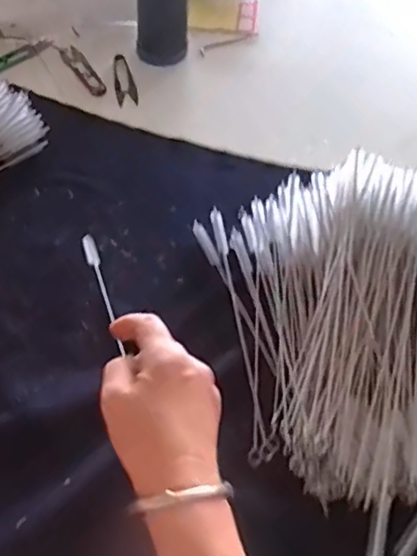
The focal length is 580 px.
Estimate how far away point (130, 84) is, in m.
0.754
